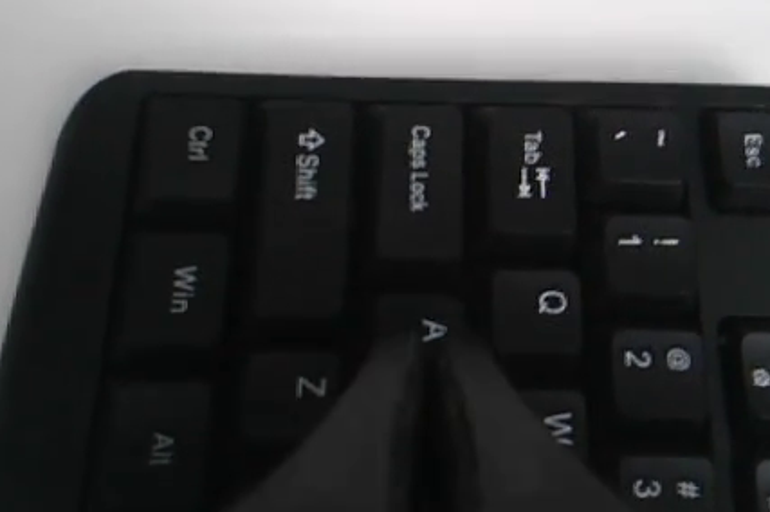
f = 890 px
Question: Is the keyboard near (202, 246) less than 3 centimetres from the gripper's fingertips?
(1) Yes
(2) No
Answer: (2) No

